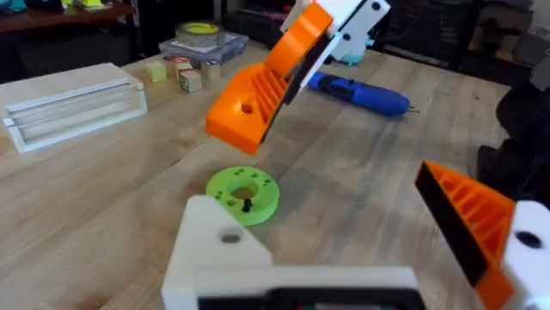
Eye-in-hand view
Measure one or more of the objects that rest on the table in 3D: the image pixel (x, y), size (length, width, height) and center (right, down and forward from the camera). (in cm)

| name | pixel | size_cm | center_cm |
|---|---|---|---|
| green plastic disc | [250, 195] | [8.5, 7.2, 2.5] | [-3.4, 4.8, 37.9] |

